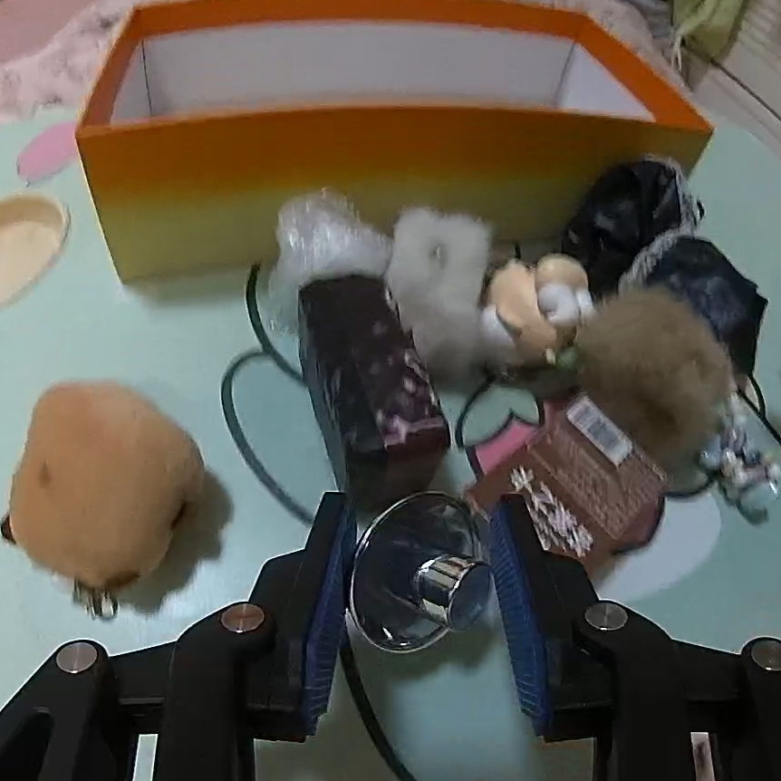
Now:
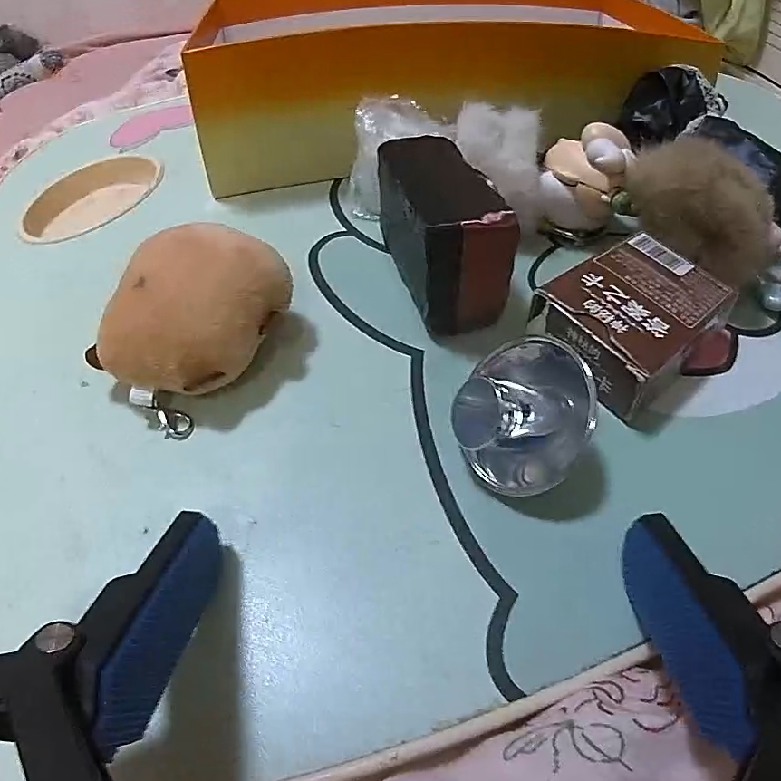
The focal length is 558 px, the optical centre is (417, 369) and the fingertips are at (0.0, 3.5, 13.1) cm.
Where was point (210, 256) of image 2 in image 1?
[115, 455]
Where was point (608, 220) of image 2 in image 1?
[550, 365]
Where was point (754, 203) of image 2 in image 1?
[711, 395]
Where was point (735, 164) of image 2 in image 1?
[700, 335]
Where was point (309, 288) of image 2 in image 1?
[222, 435]
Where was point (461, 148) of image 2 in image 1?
[393, 288]
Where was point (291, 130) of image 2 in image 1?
[205, 213]
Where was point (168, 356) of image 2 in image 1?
[82, 563]
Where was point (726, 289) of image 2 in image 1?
[661, 477]
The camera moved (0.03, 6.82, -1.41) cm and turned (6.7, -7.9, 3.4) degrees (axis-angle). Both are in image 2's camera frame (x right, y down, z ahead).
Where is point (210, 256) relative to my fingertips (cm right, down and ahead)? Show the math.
In image 1: (115, 455)
Lens distortion: significant, but it mostly cancels in the depth
Corrected for the turn = (115, 455) rotated by (-6.7, 7.9, -3.4) degrees = (209, 531)
Parallax in y = 531 - 256 = 275 px
Pixels from centre = 531 - 369 = 162 px
Depth = (focal length · move down - pixels from centre · move ahead) / parallax = (558 · 6.82 - 162 · (-1.41)) / 275 = (3805.56 - (-228.42)) / 275 = 4033.98 / 275 = 14.7 cm
Right of the camera ≈ -5.8 cm
Down from the camera ≈ -3.2 cm
From the fingertips = (right, down, depth) - fingertips = (-5.8, -3.2, 14.7) - (0.0, 3.5, 13.1) = (-5.8, -6.7, 1.6) cm
Would the fingertips close on that exact spot? no
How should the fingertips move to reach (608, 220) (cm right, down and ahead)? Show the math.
In image 1: (550, 365)
Lens distortion: significant, but it mostly cancels in the depth
Corrected for the turn = (550, 365) rotated by (-6.7, 7.9, -3.4) degrees = (637, 421)
Parallax in y = 421 - 220 = 201 px
Pixels from centre = 421 - 369 = 52 px
Depth = (focal length · move down - pixels from centre · move ahead) / parallax = (558 · 6.82 - 52 · (-1.41)) / 201 = (3805.56 - (-73.32)) / 201 = 3878.88 / 201 = 19.3 cm
Right of the camera ≈ 7.1 cm
Down from the camera ≈ -5.5 cm
From the fingertips = (right, down, depth) - fingertips = (7.1, -5.5, 19.3) - (0.0, 3.5, 13.1) = (7.1, -9.0, 6.2) cm
Would the fingertips close on that exact spot? no
